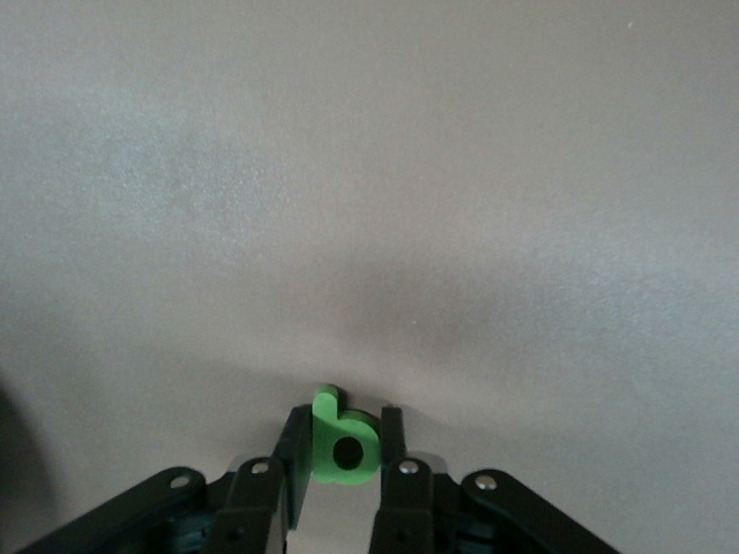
Tell me how far into the scene pixel (635,189) sits, measured from the camera. Answer: 6.1 in
Where along the depth axis is pixel (58,472), counting from the camera? Answer: 6.3 in
What is the distance between pixel (196,510) and pixel (635,189), measured point to point? Answer: 6.6 in
Nearer to camera: pixel (196,510), or pixel (101,38)? Answer: Pixel (196,510)
How far do you reckon pixel (58,472) is from pixel (101,38)? Answer: 6.0 in
For this image, determine the depth of pixel (133,529). Answer: 3.7 in
How far back from the lens is pixel (348,40)? Answer: 5.9 in
